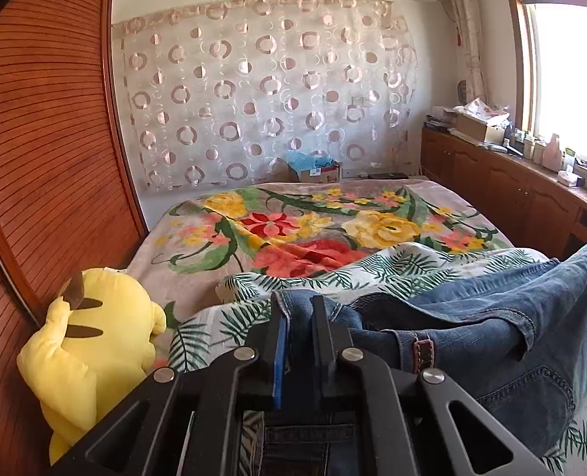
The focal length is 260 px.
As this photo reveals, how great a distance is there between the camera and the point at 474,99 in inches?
56.63

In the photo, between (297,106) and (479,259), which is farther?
(297,106)

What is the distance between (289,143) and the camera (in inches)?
71.74

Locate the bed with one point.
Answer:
(348, 218)

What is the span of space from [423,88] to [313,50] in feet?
3.048

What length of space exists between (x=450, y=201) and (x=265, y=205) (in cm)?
90.6

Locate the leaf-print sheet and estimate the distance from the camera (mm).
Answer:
(390, 268), 488 mm

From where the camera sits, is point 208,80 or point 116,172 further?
point 208,80

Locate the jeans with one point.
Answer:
(492, 319)

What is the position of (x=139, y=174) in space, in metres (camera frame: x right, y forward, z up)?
(-1.184, 1.740, 0.492)

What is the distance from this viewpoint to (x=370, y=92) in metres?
1.666

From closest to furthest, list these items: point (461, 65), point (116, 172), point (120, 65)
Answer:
point (116, 172), point (120, 65), point (461, 65)

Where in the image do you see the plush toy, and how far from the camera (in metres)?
[92,336], 0.336 metres

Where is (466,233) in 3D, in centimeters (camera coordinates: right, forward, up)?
(68.6, 88.6, 1.9)

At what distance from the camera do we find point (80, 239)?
58.6cm

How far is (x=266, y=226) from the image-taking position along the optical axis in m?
1.023

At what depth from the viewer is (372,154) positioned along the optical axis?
1894mm

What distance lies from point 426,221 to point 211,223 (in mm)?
870

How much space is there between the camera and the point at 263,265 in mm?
806

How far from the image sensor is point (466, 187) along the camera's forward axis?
1.514m

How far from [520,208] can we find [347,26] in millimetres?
1654
